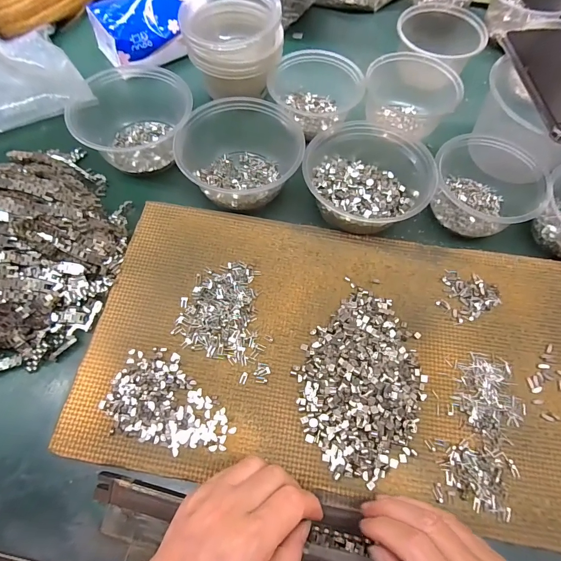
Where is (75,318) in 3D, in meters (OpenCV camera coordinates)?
(-0.195, 0.037, 0.321)

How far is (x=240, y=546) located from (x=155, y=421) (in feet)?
0.41

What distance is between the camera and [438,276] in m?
0.37

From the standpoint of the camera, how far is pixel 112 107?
484mm

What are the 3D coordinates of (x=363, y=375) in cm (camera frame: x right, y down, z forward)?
(7.1, 8.3, 30.0)

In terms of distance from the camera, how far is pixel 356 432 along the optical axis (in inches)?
11.44

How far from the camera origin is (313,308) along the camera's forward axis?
346 mm

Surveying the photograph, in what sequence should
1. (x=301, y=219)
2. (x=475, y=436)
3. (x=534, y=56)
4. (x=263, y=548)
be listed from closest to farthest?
(x=263, y=548), (x=475, y=436), (x=301, y=219), (x=534, y=56)

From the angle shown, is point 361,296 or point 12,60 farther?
point 12,60

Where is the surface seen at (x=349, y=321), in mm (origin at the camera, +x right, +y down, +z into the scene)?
(65, 40, 327)

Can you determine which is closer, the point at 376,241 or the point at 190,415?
the point at 190,415

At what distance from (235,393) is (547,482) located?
26.8 centimetres

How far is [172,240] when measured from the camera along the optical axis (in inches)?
14.71

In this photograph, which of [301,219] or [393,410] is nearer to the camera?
[393,410]

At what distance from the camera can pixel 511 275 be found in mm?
374

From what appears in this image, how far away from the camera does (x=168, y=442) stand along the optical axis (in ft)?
0.92

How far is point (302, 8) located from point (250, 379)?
1.816 ft

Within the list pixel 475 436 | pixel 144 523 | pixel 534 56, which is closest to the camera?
pixel 144 523

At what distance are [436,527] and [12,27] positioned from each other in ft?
2.39

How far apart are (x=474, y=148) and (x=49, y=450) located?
0.57 meters

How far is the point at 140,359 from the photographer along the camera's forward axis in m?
0.31

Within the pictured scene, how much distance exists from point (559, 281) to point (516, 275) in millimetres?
43

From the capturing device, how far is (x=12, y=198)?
32.0 cm
